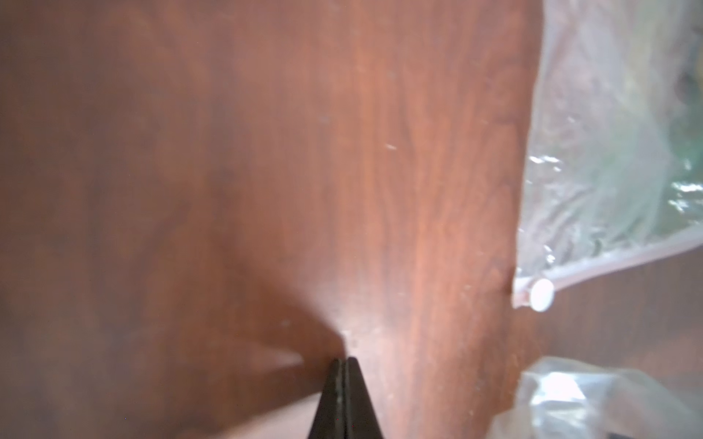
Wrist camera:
Range to the spot at column 132, row 397?
around 74 millimetres
depth of the spot at column 360, row 172
around 89 millimetres
which is nearer, the spot at column 453, row 207 or the spot at column 216, row 56
the spot at column 216, row 56
How far off is the spot at column 357, row 401 from whoever took this picture?
around 68 millimetres
